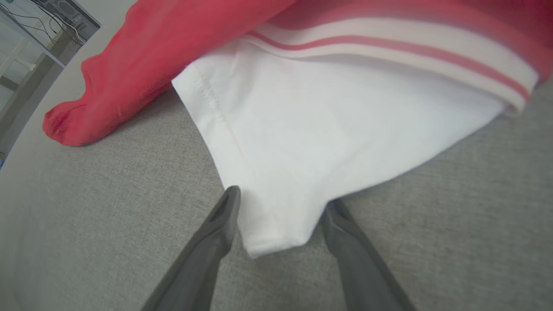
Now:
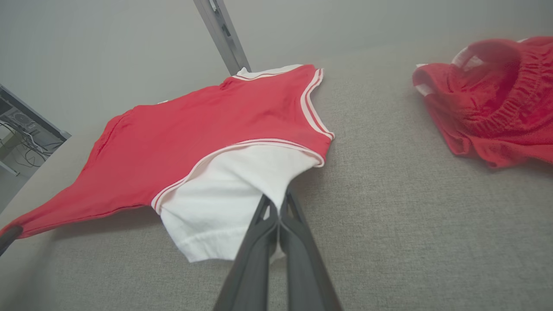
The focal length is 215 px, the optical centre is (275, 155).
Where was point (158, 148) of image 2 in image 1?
hidden
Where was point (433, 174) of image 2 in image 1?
out of view
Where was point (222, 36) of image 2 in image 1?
out of view
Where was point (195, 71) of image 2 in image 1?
out of view
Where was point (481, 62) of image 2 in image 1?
out of view
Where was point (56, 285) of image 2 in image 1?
[48, 276]
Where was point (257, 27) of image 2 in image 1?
out of view
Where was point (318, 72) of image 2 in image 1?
out of view
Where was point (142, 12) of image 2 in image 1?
out of view
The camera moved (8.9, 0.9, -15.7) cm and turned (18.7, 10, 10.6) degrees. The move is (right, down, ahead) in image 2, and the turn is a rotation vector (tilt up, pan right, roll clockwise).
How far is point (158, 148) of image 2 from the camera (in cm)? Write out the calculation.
Same point in image 1: hidden, so can't triangulate
Depth by eye ≈ 31.7 cm
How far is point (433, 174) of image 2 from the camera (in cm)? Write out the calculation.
Same point in image 1: out of view, so can't triangulate
Depth by eye ≈ 18.0 cm
